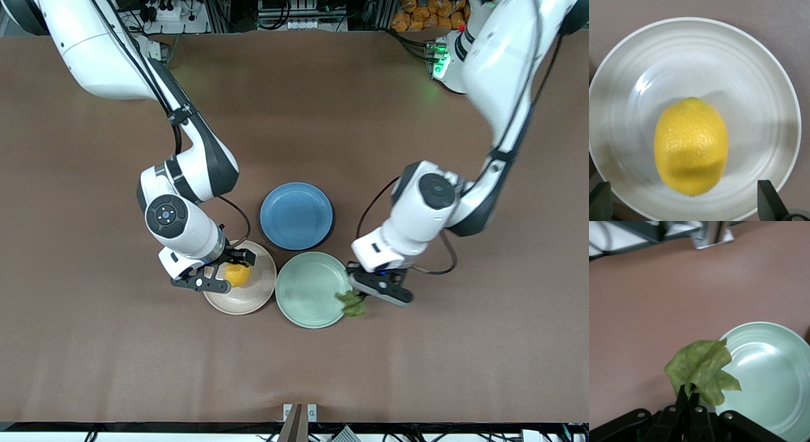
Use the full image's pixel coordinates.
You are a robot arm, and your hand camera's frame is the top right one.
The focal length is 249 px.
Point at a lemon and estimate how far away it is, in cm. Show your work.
Position in the image: (691, 145)
Edge pixels: (691, 97), (691, 196)
Size in pixels = 196 - 97 = 99 px
Physical size ≈ 7.9 cm
Depth = focal length * physical size / size in pixels = 249 * 7.9 / 99 = 19.9 cm
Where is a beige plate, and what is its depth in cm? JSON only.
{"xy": [687, 28], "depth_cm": 21.7}
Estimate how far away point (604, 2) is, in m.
0.239
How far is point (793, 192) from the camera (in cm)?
24.3
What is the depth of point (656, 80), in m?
0.238
